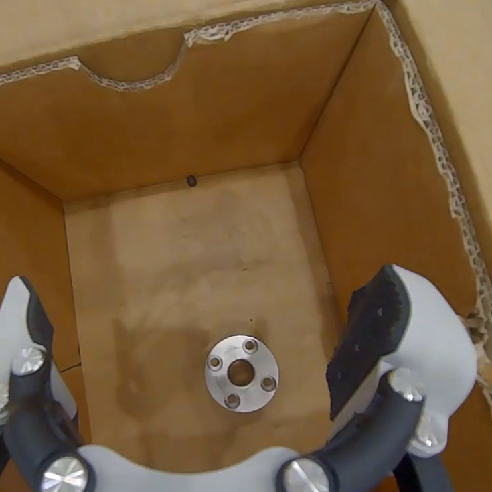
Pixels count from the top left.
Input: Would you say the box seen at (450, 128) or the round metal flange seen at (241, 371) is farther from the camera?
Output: round metal flange
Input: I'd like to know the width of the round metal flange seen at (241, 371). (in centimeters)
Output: 5.4
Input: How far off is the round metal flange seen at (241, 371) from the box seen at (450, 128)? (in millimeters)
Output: 195
